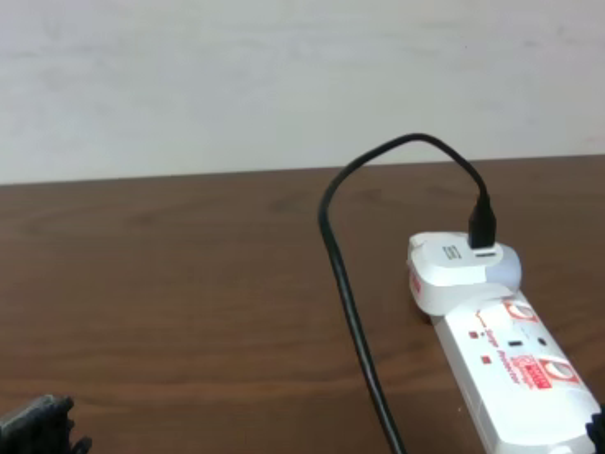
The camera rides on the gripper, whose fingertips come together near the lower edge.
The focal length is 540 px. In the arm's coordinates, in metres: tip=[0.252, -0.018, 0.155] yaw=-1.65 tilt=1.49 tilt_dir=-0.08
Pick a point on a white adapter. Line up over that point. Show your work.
White adapter: pixel (451, 262)
Where the gripper would land: below the image
Gap right in the image ≈ 0.076 m
Gap up in the image ≈ 0.231 m
Image right, in the arm's axes = (cos(yaw), sin(yaw)) = (cos(-1.65), sin(-1.65)) = (-0.079, -0.997)
Image up, in the arm's axes = (-sin(yaw), cos(yaw)) = (0.997, -0.079)
Move = gap right * image right + gap up * image up = 0.076 * (-0.079, -0.997) + 0.231 * (0.997, -0.079) = (0.224, -0.094) m
Goal = tip + move = (0.252, -0.018) + (0.224, -0.094) = (0.476, -0.112) m
Distance to move = sqrt(0.224^2 + (-0.094)^2) = 0.243 m
Lined up to begin with (within 0.02 m)? 0.243 >= 0.02, so no
